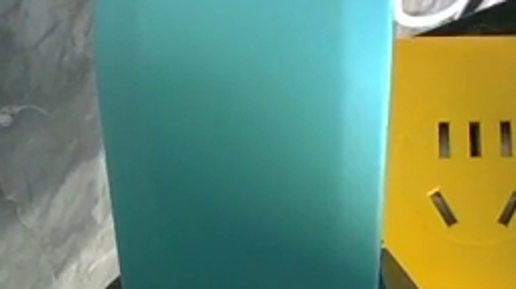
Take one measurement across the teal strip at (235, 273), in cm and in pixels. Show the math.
Real span ~ 2.9 cm
Edge pixels: (122, 273), (376, 273)
Apparent span = 376 - 122 = 254 px
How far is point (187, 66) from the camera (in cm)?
8.0
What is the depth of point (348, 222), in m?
0.087
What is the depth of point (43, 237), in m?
0.204
